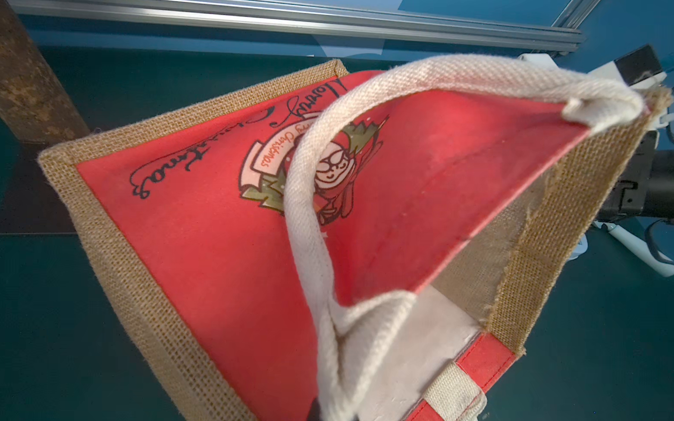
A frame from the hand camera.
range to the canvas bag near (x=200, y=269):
12.6 centimeters.
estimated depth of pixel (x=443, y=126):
9.8 centimeters.
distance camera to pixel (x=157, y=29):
43.2 centimeters.
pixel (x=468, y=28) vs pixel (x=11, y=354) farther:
Pixel (x=468, y=28).
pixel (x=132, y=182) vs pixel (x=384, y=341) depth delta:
7.2 centimeters.
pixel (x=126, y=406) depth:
24.1 centimeters.
